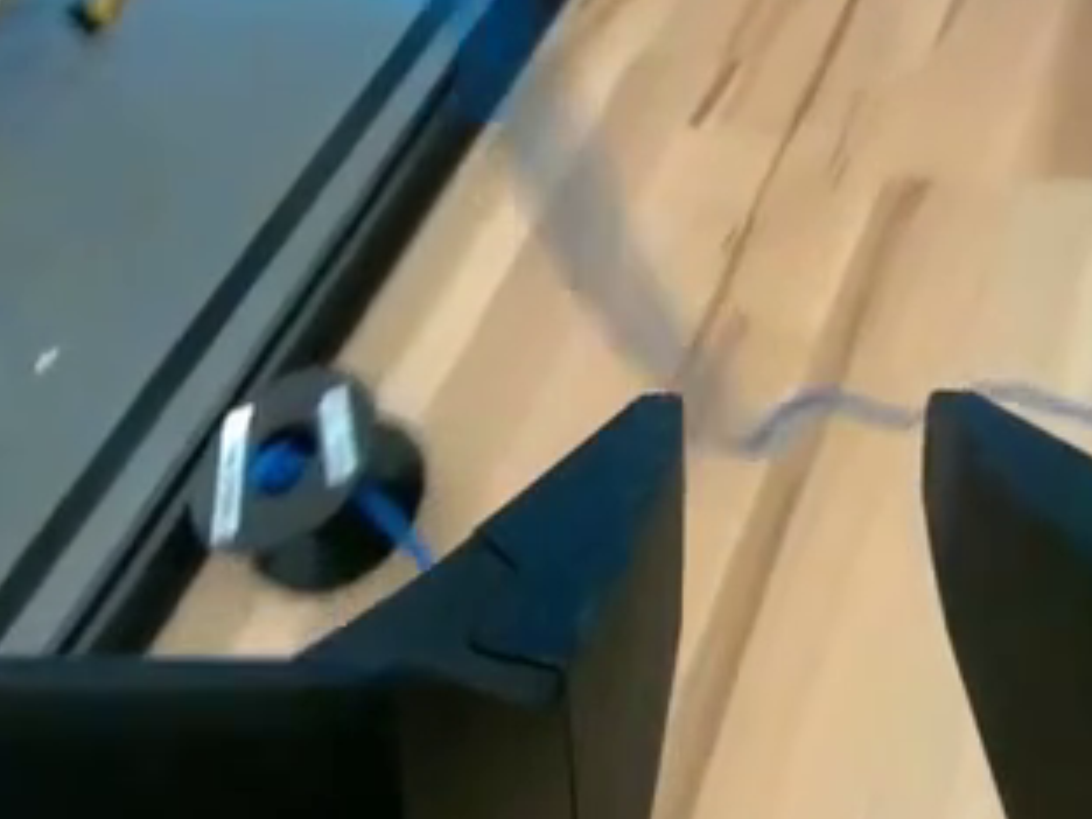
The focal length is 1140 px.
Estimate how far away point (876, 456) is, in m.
0.34
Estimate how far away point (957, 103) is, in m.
0.42
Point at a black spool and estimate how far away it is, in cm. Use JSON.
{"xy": [306, 533], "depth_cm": 34.7}
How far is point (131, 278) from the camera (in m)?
1.92
